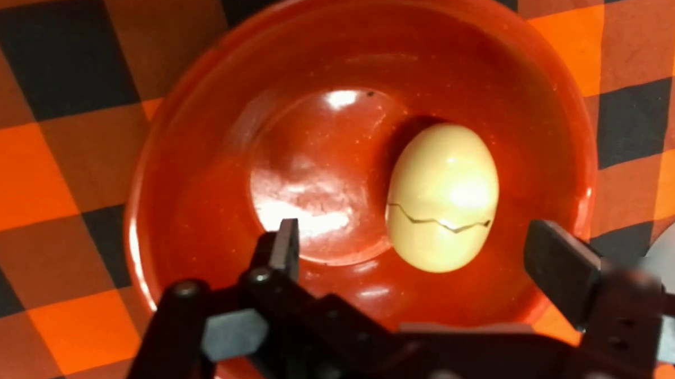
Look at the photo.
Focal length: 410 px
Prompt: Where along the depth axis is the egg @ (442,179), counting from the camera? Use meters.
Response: Approximately 0.160 m.

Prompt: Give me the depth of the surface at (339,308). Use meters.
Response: Approximately 0.095 m.

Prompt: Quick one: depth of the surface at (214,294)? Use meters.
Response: Approximately 0.111 m.

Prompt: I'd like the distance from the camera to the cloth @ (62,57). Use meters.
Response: Approximately 0.156 m.

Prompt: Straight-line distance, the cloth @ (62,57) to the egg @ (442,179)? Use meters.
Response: Approximately 0.152 m.

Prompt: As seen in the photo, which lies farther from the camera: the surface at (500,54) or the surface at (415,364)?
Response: The surface at (500,54).

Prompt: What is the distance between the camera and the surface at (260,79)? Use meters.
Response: Approximately 0.147 m.

